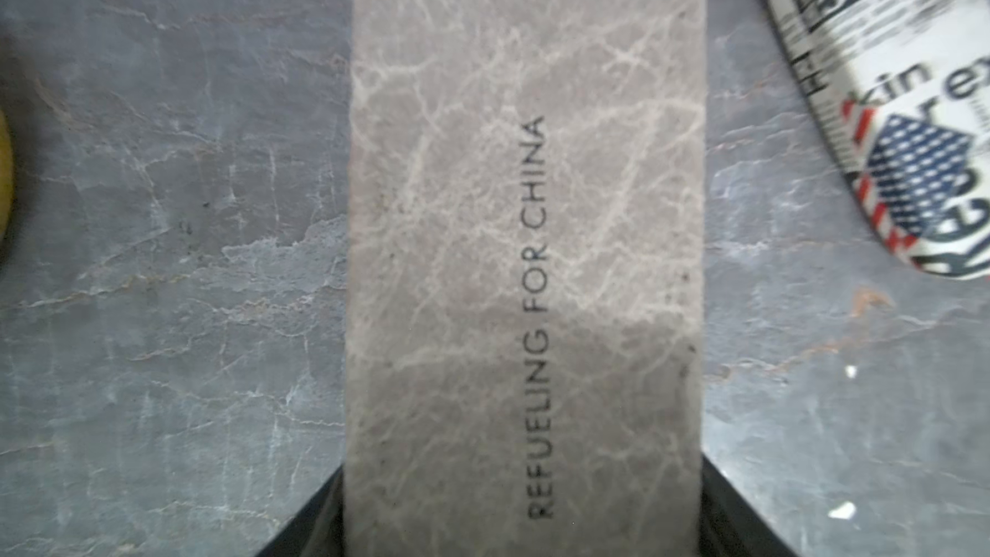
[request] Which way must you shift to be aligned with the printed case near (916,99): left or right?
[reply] right
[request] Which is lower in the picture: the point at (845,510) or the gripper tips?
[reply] the point at (845,510)
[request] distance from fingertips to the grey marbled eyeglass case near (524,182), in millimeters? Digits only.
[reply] 65
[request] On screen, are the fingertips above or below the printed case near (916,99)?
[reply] below
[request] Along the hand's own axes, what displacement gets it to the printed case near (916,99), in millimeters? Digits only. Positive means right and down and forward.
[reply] 143, -67, 80
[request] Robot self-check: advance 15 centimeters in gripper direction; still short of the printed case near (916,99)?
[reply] nope
